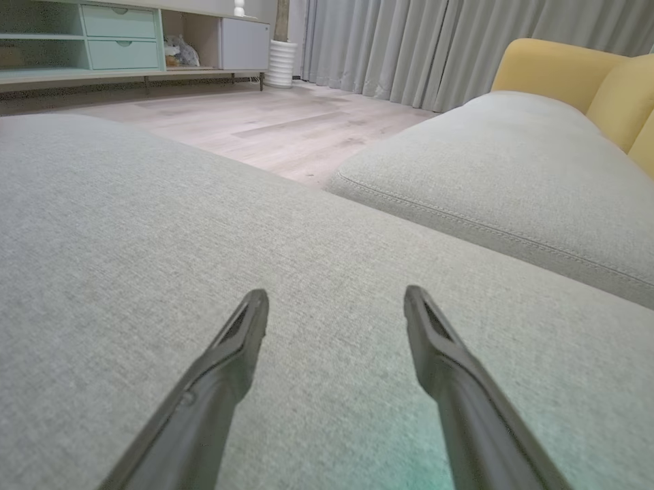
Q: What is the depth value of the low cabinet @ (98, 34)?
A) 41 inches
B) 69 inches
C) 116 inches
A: B
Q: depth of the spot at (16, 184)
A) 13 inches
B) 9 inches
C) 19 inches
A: B
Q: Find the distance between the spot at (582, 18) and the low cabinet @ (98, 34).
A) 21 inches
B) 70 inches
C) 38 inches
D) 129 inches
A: D
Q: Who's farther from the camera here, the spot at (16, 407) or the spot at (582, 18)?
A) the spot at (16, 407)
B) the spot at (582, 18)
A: B
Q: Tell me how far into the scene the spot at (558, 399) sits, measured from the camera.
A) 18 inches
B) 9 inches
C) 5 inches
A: C
